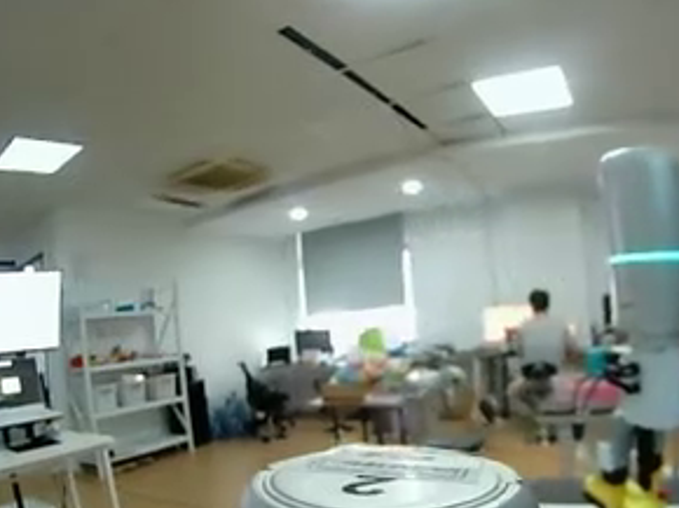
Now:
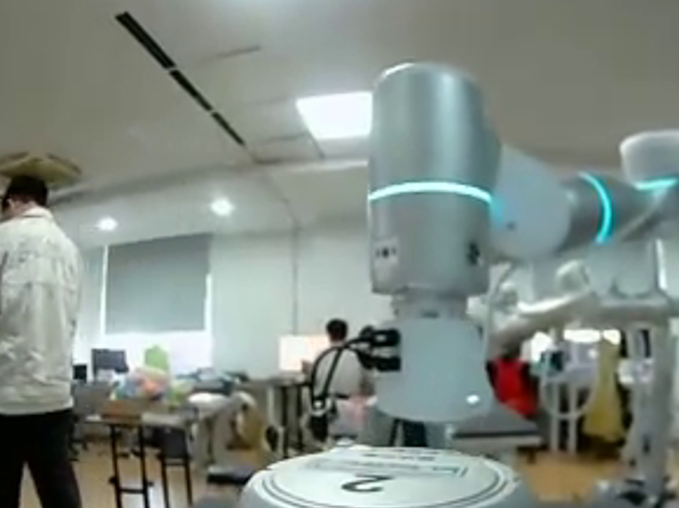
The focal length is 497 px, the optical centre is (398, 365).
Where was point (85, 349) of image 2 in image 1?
[287, 331]
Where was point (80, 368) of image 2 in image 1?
[283, 350]
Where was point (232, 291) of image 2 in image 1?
[430, 265]
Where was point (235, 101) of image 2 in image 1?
[411, 91]
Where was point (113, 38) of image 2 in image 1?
[278, 50]
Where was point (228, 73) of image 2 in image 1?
[399, 67]
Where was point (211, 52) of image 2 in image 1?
[380, 50]
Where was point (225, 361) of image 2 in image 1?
[429, 334]
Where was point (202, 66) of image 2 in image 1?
[373, 64]
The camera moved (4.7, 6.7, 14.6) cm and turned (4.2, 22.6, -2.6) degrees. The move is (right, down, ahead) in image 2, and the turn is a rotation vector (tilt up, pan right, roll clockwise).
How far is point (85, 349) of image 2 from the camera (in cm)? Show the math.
Match in image 1: (287, 331)
Lens distortion: too large to triangulate
Depth: about 493.0 cm
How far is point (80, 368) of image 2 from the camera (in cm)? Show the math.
Match in image 1: (283, 350)
Lens distortion: too large to triangulate
Depth: about 491.4 cm
